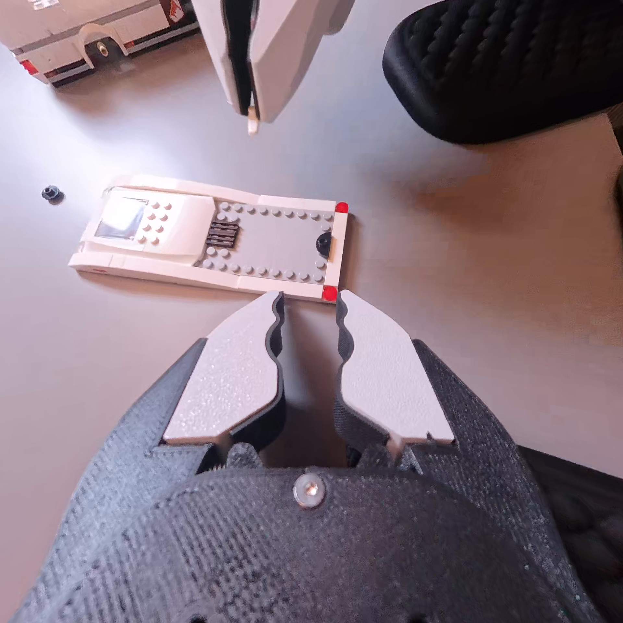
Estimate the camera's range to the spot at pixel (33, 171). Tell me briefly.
Close to 185mm.
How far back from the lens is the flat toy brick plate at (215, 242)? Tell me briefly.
It's 155mm away.
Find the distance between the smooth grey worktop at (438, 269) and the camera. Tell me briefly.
It's 154mm away.
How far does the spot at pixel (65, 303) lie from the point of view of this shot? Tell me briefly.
Roughly 154mm from the viewpoint.
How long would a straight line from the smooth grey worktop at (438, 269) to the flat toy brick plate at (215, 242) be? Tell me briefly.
Estimated: 133mm.
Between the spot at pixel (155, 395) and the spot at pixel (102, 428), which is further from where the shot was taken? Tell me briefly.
The spot at pixel (102, 428) is further away.
